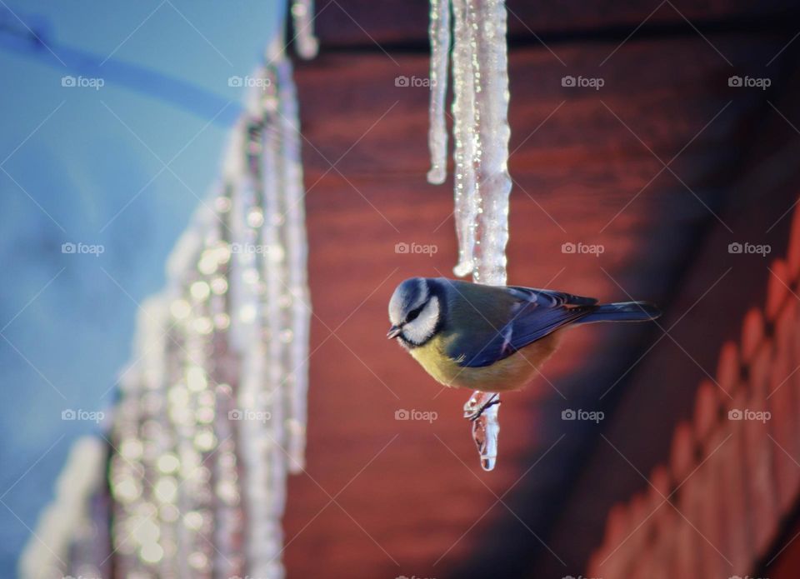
**How long is the icicle at (x=293, y=268) physically? Spell it out.**
twenty-one centimetres

**How wide should I open the fingers to get around the blue tit? Spell it out.**
four centimetres

**Estimate the physical length of the blue tit from the picture. Spell it out.**
eleven centimetres

**Could you estimate how far the icicle at (x=293, y=268) is from the camera? Spell it out.**
thirty-nine centimetres

